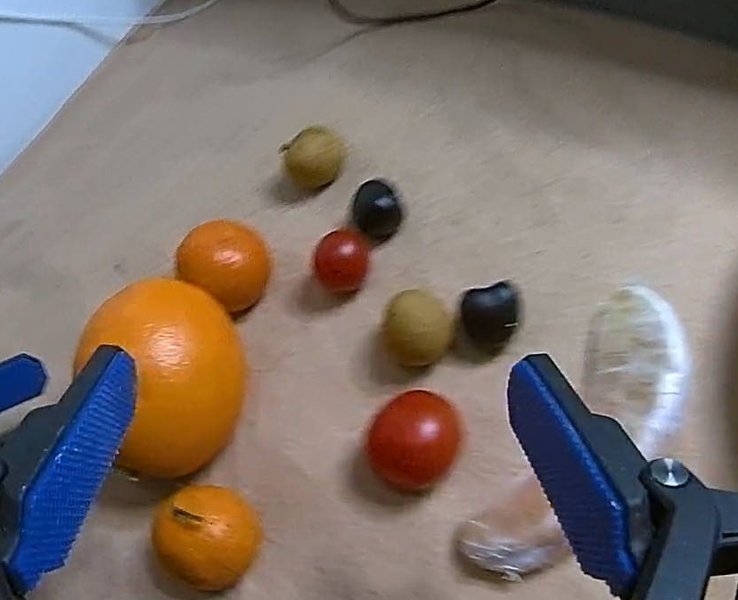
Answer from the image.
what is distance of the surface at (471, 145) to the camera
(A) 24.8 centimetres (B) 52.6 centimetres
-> (A) 24.8 centimetres
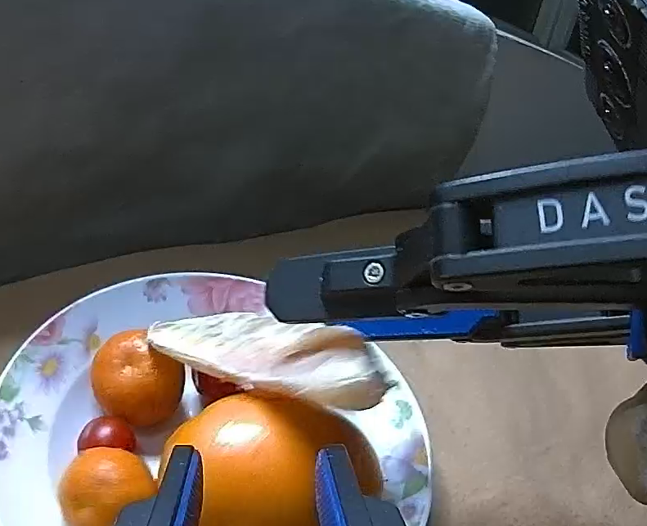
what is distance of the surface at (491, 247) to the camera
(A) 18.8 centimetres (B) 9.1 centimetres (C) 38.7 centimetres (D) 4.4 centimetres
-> (B) 9.1 centimetres
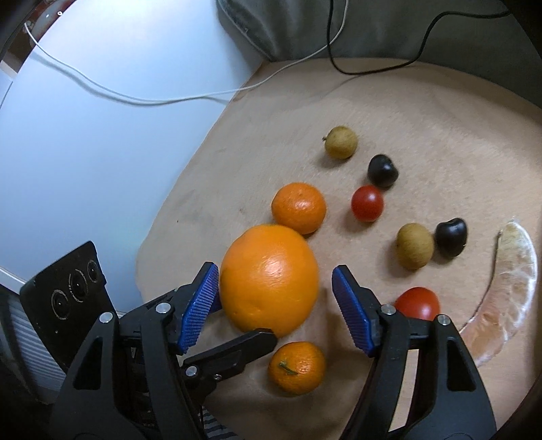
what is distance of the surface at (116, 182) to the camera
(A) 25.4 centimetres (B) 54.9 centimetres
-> (A) 25.4 centimetres
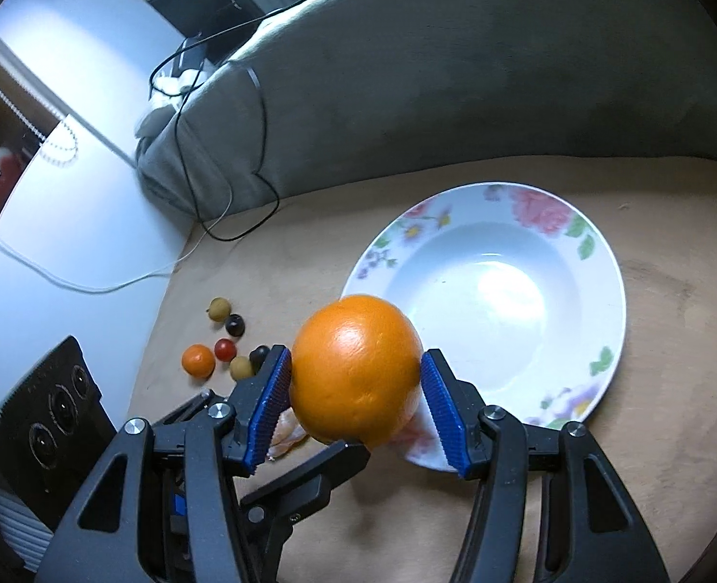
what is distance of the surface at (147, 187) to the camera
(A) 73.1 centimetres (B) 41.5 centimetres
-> (B) 41.5 centimetres
